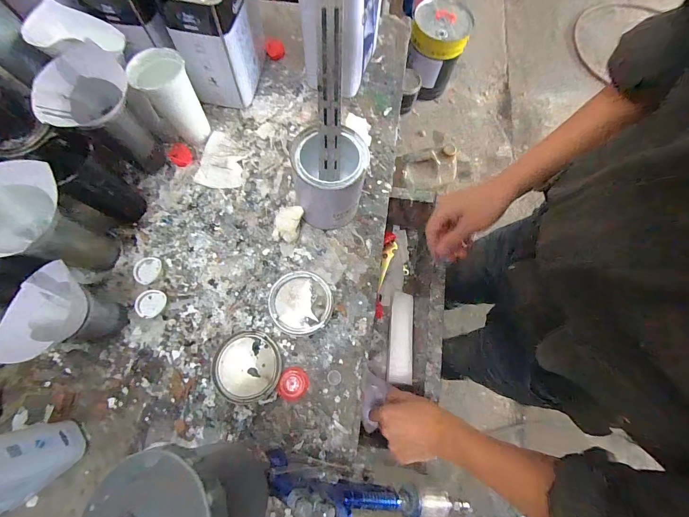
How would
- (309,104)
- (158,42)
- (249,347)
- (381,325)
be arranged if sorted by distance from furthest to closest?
(381,325) → (309,104) → (158,42) → (249,347)

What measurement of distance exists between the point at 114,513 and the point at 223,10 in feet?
1.958

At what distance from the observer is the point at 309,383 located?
456 mm

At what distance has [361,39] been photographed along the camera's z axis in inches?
21.18

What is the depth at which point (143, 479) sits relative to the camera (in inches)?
8.26

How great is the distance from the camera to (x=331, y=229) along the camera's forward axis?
524mm

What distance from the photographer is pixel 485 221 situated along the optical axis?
412mm

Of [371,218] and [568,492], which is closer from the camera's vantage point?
[568,492]

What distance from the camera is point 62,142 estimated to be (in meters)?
0.450

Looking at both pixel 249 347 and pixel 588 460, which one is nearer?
pixel 588 460

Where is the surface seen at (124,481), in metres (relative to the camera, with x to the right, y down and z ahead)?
(-0.149, 0.152, 0.214)

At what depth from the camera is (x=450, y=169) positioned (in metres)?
1.206

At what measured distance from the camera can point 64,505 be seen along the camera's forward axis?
0.414 meters

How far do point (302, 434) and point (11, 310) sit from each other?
40.1 centimetres

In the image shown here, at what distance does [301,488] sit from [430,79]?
5.711 ft

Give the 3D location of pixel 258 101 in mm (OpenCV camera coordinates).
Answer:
(-171, -309, 620)

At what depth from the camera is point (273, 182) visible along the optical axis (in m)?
0.554

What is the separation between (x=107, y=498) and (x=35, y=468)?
256 millimetres

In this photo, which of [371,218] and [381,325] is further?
[381,325]

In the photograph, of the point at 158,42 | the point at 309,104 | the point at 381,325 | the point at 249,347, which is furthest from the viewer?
the point at 381,325

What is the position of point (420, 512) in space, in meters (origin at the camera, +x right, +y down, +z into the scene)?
(0.094, 0.314, 0.389)

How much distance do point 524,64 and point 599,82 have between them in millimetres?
391

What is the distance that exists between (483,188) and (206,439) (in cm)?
50.5
